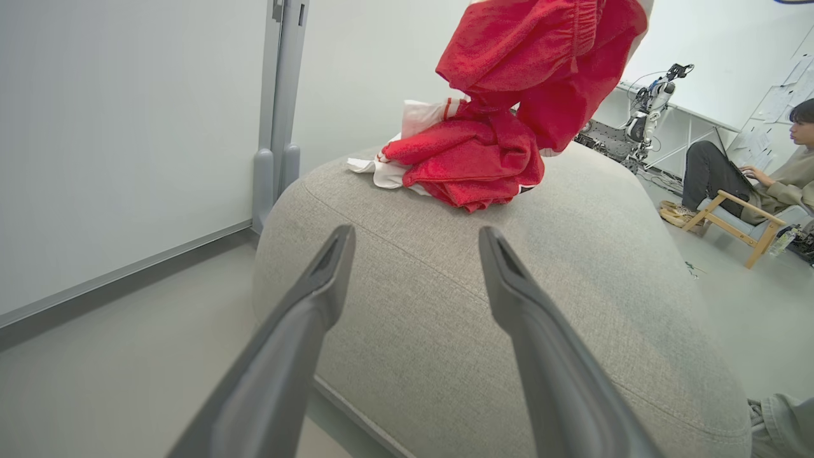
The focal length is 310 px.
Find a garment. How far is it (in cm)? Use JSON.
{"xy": [713, 175], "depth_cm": 166.4}
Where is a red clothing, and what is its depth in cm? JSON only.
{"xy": [535, 53], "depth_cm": 22.6}
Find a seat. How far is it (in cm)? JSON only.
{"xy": [755, 236], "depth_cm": 155.7}
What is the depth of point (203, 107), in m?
0.47
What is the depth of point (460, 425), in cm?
28.5
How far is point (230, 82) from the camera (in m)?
0.48
